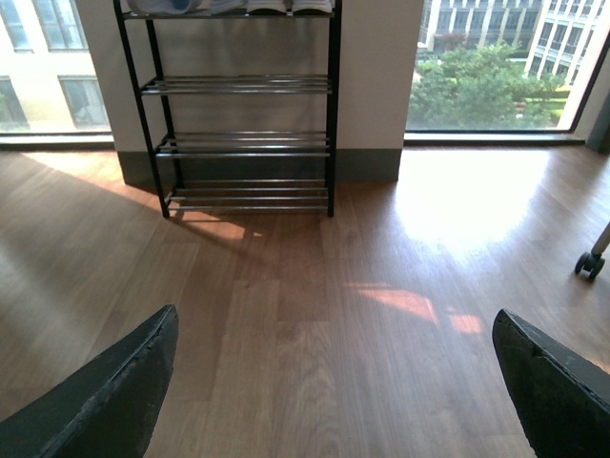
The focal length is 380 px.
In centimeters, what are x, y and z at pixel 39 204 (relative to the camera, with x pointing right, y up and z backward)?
(-81.7, 8.9, -115.6)

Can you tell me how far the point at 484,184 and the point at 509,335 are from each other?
1.347m

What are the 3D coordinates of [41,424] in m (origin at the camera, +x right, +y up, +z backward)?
(-0.042, -0.030, -0.060)

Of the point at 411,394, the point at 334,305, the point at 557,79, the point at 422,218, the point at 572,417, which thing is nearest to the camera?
the point at 572,417

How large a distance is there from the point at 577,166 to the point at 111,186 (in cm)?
171.4

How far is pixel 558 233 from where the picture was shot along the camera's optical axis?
3.450 feet

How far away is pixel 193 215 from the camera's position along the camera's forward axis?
3.672 ft

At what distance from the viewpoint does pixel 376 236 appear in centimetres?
103.5

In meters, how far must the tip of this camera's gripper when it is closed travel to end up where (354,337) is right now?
0.666

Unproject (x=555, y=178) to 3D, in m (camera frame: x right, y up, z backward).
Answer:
(0.900, 0.197, -1.354)

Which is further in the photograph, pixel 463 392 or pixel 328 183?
pixel 328 183

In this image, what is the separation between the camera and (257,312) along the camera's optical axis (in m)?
0.792

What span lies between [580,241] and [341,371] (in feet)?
2.605

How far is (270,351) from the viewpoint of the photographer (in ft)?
2.323

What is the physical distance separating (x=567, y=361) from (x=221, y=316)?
29.71 inches

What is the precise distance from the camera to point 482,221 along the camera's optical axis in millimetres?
1097

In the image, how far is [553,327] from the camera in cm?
75.4

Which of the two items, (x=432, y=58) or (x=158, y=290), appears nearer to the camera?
(x=158, y=290)

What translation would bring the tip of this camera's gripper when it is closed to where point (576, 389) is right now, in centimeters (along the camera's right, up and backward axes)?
(4.3, -0.7, 2.9)

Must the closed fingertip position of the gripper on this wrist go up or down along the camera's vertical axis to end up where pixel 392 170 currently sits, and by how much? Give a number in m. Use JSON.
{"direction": "up", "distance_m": 0.236}

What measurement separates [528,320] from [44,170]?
158.3 cm

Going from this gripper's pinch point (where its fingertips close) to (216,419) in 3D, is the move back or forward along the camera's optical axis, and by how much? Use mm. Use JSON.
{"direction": "forward", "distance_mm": 500}

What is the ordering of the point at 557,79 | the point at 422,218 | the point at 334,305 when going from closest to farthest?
the point at 334,305, the point at 422,218, the point at 557,79

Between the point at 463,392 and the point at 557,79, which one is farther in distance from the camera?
the point at 557,79

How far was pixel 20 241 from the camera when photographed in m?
0.993

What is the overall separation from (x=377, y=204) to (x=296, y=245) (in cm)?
33.6

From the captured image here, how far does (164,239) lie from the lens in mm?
1011
